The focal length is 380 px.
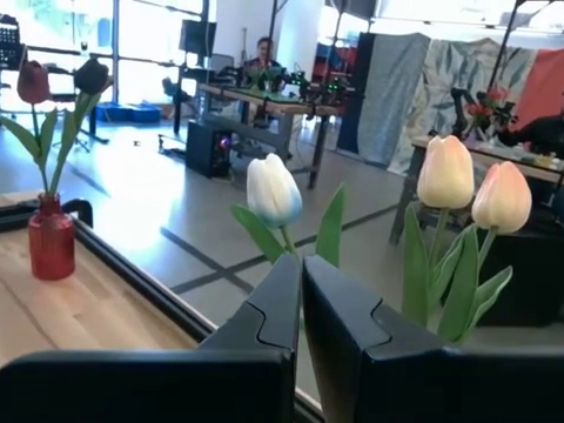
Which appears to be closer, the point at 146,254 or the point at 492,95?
the point at 146,254

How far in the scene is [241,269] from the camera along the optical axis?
2.261 metres

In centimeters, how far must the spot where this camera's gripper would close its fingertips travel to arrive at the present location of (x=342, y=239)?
281.4

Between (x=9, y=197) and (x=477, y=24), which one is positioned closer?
(x=9, y=197)

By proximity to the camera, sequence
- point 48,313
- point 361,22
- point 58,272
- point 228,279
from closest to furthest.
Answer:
point 48,313, point 58,272, point 228,279, point 361,22

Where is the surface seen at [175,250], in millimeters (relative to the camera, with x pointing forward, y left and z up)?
(2343, 658, -241)

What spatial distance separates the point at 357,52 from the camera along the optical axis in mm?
5220

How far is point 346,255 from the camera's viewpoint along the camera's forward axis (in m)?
2.644

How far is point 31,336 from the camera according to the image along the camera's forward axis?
0.452 meters

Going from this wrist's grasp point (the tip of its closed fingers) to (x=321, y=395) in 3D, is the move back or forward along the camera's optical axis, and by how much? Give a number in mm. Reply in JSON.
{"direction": "back", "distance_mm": 23}

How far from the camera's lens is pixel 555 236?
196.6 centimetres

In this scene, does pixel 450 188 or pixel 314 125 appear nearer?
pixel 450 188

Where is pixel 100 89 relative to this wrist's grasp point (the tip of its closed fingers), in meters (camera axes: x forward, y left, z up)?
(0.359, 0.235, 0.170)

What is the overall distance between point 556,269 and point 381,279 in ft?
3.011

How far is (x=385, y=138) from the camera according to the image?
5.257 metres

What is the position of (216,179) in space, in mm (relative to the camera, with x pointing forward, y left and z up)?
(3688, 634, 315)

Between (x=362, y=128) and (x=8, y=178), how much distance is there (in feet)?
14.014

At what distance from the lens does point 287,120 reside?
3330 millimetres

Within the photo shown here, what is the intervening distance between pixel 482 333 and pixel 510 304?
22.3 centimetres

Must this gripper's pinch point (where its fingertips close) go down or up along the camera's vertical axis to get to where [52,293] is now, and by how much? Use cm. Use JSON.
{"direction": "down", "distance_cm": 9.8}

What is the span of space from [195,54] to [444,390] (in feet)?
14.299

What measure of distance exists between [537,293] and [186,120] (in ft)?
14.013

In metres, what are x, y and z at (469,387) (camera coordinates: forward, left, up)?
(0.036, -0.018, -0.016)

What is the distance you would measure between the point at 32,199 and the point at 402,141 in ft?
16.155

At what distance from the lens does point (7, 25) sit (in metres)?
3.200

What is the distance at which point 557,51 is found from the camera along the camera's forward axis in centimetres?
404.8

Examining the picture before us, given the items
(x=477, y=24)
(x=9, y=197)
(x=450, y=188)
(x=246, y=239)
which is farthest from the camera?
(x=477, y=24)
